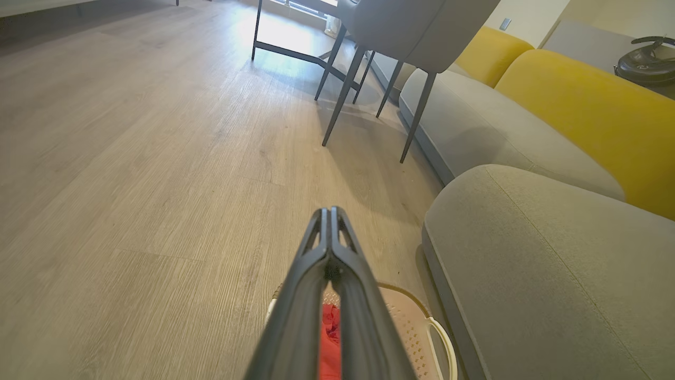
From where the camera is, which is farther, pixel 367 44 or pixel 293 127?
pixel 293 127

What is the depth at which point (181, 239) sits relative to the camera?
0.588 m

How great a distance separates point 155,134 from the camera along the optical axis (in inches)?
32.91

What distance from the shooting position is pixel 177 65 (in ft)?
4.115

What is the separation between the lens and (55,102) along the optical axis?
2.623ft

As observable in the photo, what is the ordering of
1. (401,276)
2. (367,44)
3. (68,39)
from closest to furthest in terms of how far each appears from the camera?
(401,276) < (367,44) < (68,39)

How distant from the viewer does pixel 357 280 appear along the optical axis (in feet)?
0.236

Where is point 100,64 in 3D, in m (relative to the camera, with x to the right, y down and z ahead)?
(-1.001, -0.497, 1.051)

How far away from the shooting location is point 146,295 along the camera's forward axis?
18.72 inches

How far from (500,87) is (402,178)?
1194mm

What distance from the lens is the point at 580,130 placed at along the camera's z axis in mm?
1199

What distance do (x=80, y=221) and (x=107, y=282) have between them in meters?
0.183

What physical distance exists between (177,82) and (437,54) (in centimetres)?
109.2

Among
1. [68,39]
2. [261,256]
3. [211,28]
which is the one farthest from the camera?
[211,28]

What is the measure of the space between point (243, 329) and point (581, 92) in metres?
1.750

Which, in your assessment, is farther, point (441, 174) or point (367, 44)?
point (441, 174)

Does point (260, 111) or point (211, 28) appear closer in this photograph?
point (260, 111)

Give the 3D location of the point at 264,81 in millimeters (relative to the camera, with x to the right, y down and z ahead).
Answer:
(-396, -558, 1433)

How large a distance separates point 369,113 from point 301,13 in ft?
7.232

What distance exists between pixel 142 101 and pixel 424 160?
1250 millimetres

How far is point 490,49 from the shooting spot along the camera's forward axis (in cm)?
182.5

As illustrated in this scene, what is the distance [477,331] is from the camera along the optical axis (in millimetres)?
489

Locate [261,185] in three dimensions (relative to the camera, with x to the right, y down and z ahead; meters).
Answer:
(-0.234, 0.013, 0.808)
